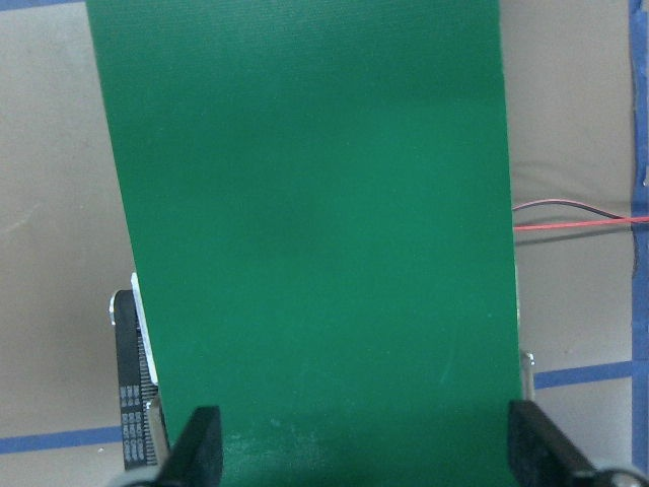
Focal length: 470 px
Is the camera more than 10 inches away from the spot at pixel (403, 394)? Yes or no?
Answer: no
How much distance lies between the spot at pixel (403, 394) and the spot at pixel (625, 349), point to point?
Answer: 6.2 inches
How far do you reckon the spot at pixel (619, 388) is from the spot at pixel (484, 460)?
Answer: 5.0 inches
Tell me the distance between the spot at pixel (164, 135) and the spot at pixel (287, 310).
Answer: 3.2 inches
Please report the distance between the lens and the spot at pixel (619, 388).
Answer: 10.8 inches
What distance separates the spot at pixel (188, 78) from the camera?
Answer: 6.8 inches
